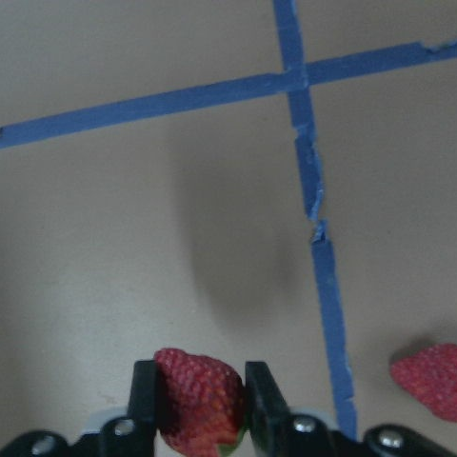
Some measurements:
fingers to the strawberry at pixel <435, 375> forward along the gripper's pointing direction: 1.6 cm
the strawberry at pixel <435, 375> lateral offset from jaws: right 9.5 cm
